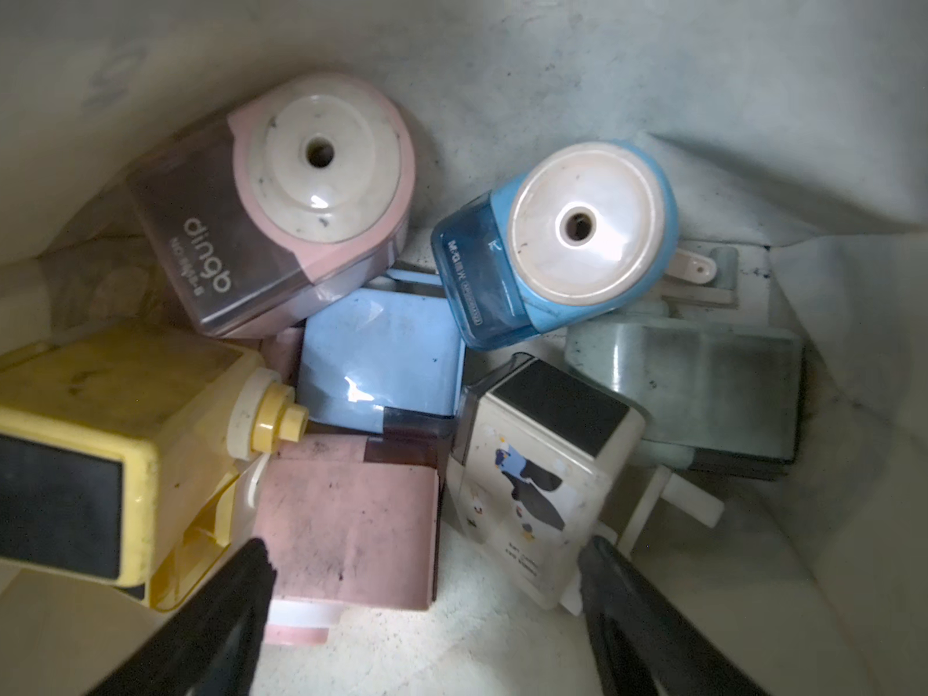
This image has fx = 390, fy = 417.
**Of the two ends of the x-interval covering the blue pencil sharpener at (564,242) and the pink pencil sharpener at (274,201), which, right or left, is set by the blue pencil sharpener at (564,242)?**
right

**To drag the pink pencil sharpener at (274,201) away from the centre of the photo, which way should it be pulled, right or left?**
left

